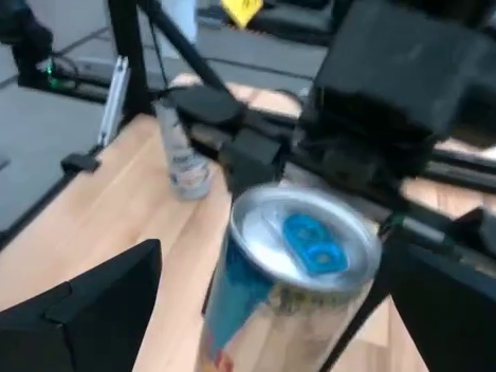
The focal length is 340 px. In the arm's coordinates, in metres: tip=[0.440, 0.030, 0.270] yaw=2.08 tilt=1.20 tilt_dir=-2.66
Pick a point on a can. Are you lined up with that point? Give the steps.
Can: at (299, 260)
Going straight down, the gripper lands at: (277, 249)
Offset right in the image ~ 0.005 m
Offset up in the image ~ -0.007 m
Image right, in the arm's axes = (cos(yaw), sin(yaw)) = (cos(2.08), sin(2.08)) = (-0.487, 0.873)
Image up, in the arm's axes = (-sin(yaw), cos(yaw)) = (-0.873, -0.487)
Move = offset right * image right + offset up * image up = 0.005 * (-0.487, 0.873) + (-0.007) * (-0.873, -0.487) = (0.004, 0.008) m
New position = tip + move = (0.440, 0.030) + (0.004, 0.008) = (0.444, 0.038) m
Length of the move = sqrt(0.004**2 + 0.008**2) = 0.009 m
Lined up (within 0.02 m)? 0.009 < 0.02, so yes
